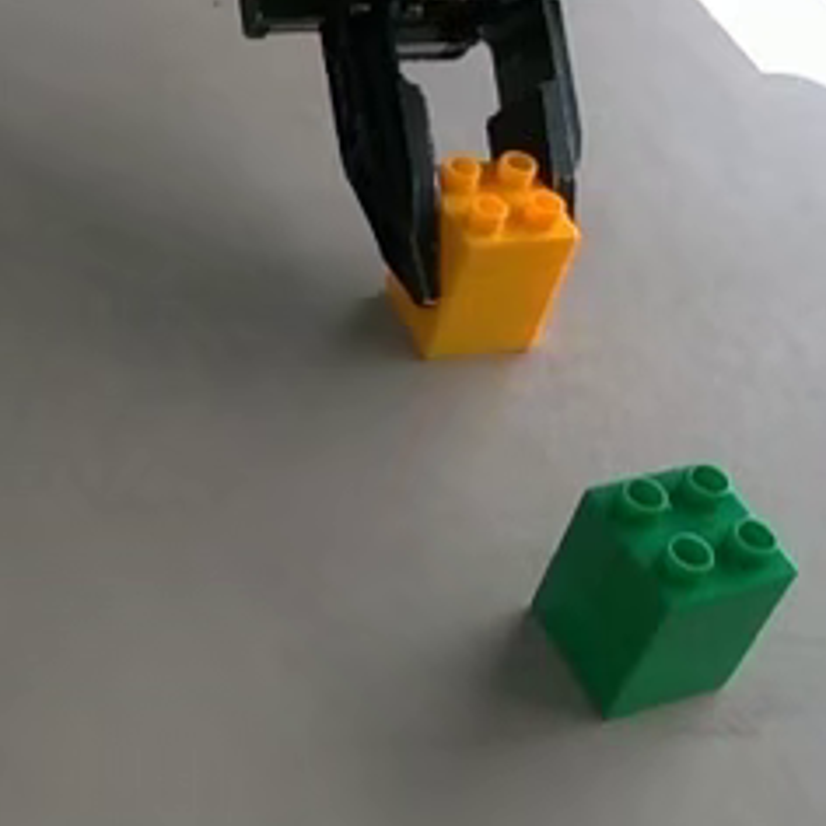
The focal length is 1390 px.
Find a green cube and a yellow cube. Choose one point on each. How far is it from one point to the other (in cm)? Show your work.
Green cube: pixel (659, 586), depth ≈ 24.2 cm
Yellow cube: pixel (488, 253), depth ≈ 30.6 cm
Difference across the image ≈ 7.0 cm
Depth difference = 30.6 - 24.2 = 6.4 cm
Total distance = √(difference across the image² + depth difference²) = √(7.0² + 6.4²) = 9.5 cm
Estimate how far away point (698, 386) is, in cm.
33.3
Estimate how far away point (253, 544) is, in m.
0.281
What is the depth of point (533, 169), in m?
0.317
